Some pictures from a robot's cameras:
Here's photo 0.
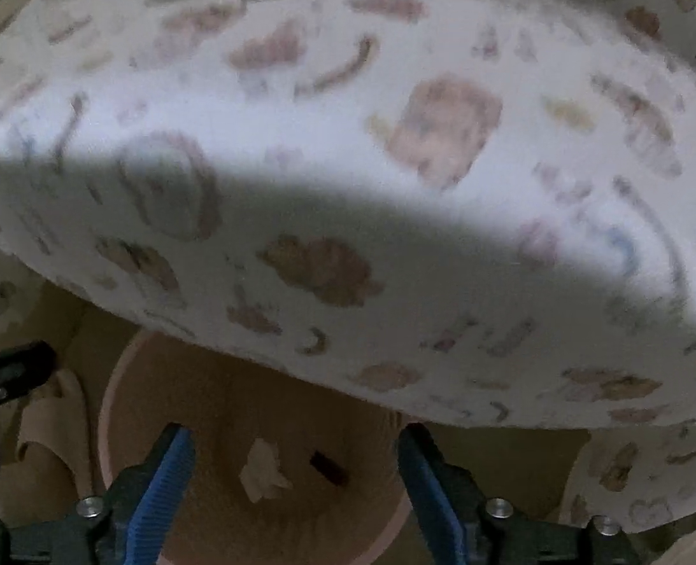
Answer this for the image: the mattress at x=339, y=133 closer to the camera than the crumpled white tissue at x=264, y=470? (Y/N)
Y
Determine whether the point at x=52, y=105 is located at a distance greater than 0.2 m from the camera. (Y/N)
N
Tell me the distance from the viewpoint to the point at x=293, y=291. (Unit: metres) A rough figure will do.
0.11 m
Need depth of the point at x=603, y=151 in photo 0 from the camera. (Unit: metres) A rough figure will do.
0.09 m
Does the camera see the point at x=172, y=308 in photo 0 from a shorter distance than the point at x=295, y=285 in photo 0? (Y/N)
N
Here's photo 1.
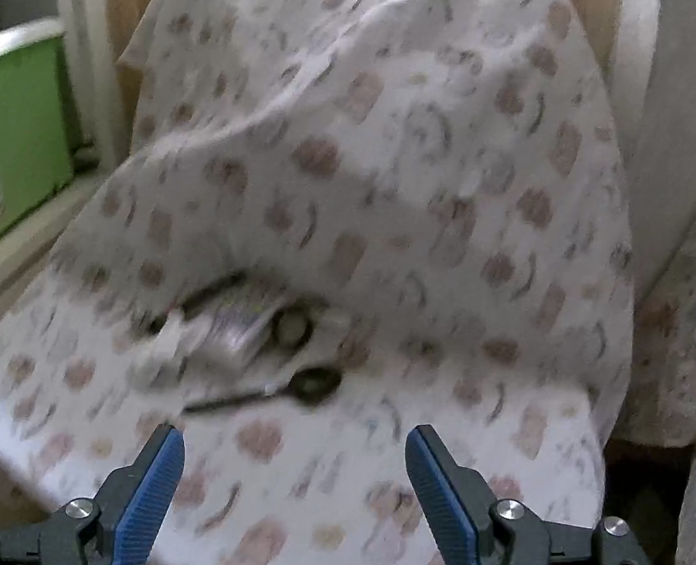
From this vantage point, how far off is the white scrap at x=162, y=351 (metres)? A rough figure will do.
0.26 m
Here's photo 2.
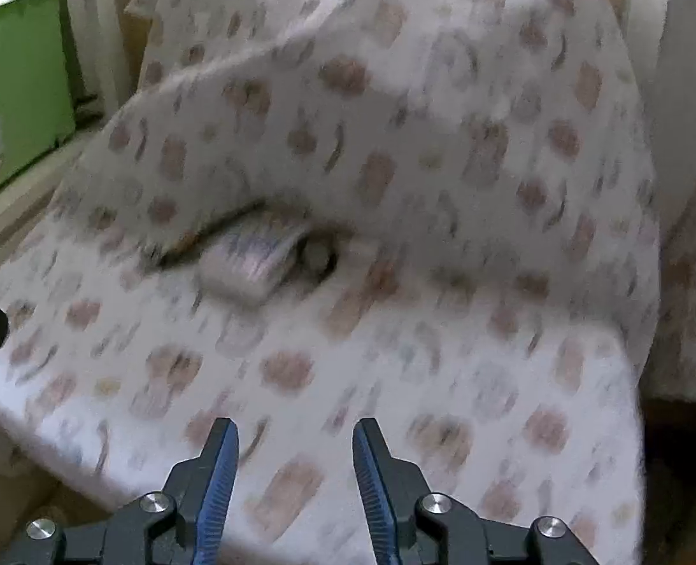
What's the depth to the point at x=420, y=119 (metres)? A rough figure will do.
0.24 m
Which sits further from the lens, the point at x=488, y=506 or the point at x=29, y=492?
the point at x=29, y=492
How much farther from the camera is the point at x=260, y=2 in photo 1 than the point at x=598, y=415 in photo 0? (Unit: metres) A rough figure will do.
0.19 m
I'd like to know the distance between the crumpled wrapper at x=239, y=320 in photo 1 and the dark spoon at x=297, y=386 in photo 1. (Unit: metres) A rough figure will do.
0.07 m
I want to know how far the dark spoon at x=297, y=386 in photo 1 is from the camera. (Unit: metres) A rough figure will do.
0.27 m
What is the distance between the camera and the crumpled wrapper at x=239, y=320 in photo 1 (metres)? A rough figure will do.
0.28 m
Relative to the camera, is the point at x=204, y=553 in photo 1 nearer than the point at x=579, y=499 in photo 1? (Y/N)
Y
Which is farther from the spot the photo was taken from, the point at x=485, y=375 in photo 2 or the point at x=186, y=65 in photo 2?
the point at x=186, y=65 in photo 2
